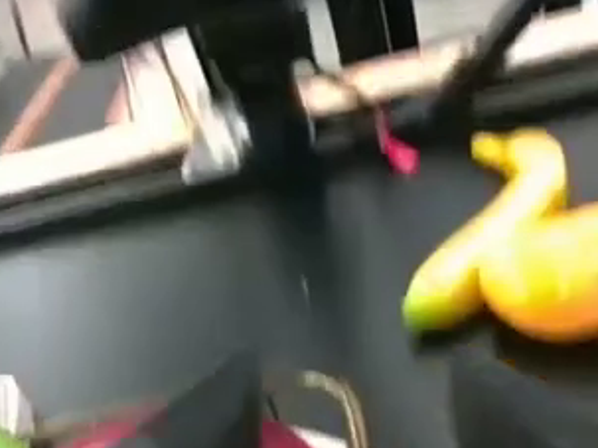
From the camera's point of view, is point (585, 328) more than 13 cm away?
yes
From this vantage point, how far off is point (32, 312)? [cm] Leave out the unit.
47
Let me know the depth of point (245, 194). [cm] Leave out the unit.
52
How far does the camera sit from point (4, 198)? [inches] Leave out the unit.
24
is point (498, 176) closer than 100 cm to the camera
yes
